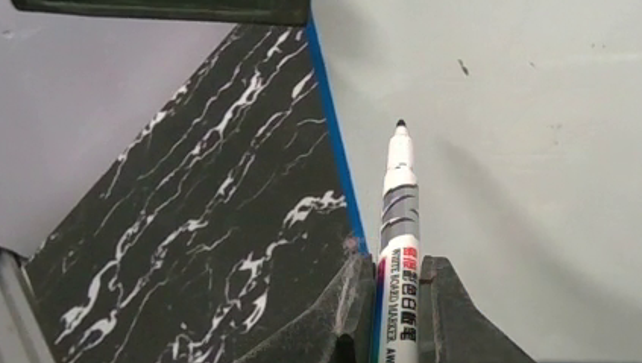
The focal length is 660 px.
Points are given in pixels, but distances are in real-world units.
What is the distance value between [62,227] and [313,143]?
28.0 cm

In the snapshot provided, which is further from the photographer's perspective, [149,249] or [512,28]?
[149,249]

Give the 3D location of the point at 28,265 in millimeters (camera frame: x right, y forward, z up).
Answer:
(-262, 647, -77)

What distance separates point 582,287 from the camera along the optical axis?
0.22 m

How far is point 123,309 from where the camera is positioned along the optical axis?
529mm

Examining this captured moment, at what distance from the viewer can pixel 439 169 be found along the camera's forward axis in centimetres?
23.9

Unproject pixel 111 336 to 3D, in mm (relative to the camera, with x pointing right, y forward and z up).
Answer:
(-153, 520, -116)

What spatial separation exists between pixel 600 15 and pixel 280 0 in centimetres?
10.1

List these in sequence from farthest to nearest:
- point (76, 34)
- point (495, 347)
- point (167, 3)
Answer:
point (76, 34)
point (167, 3)
point (495, 347)

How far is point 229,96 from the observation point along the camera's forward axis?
1.969 feet

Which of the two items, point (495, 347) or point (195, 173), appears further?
point (195, 173)

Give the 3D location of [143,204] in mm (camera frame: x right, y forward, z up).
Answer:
(-147, 590, -20)

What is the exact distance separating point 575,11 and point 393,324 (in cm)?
11.8

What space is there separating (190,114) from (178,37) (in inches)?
4.02

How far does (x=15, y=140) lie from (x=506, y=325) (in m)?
0.54

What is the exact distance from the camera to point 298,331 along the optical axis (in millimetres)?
99

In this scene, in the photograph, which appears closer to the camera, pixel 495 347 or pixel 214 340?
pixel 495 347

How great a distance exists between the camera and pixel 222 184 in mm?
539

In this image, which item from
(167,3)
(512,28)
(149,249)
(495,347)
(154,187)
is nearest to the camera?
(495,347)

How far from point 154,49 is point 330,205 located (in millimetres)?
314

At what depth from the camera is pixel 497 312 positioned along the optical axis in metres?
0.25

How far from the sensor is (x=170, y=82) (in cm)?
66.8

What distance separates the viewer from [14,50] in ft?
2.04
